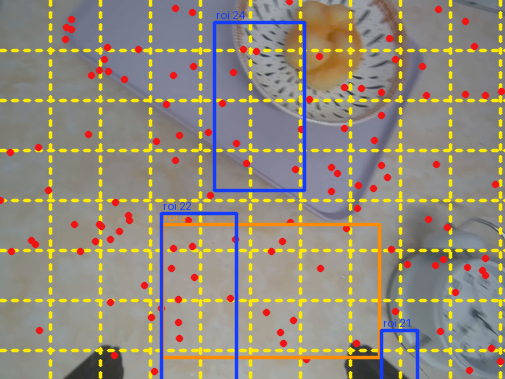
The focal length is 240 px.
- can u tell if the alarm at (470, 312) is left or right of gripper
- Right!
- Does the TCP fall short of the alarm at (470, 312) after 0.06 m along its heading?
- yes
